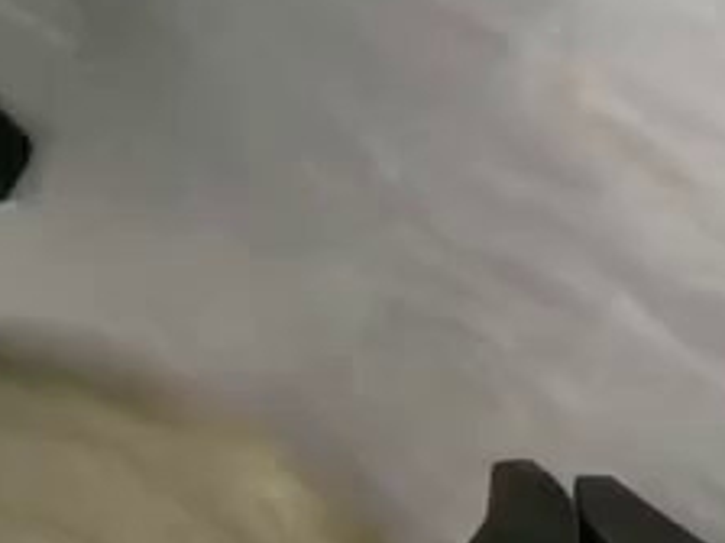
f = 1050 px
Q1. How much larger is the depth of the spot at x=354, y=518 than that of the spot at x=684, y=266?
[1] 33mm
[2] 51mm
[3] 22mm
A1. 3

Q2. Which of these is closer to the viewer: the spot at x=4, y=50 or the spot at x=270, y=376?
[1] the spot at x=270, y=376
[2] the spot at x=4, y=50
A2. 1

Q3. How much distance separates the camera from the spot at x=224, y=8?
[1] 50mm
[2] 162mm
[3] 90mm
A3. 2

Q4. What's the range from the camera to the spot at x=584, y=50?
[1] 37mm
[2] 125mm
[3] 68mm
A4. 2

